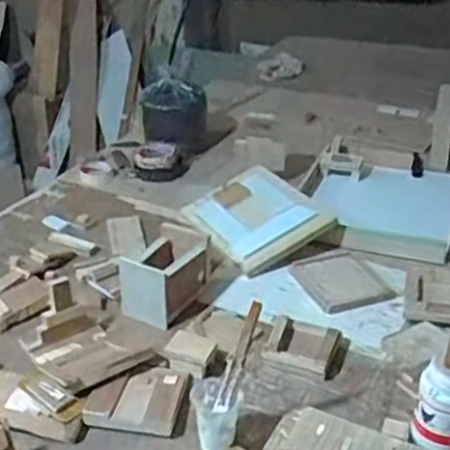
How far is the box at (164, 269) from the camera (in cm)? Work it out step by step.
Endpoints: (163, 222), (163, 330)
Physical span ≈ 19.4 cm
Span in the image = 330 − 222 = 108 px
Focal length ≈ 680 px
Distance = focal length × physical span ÷ span in the image = 680 × 19.4 ÷ 108 = 122.1 cm
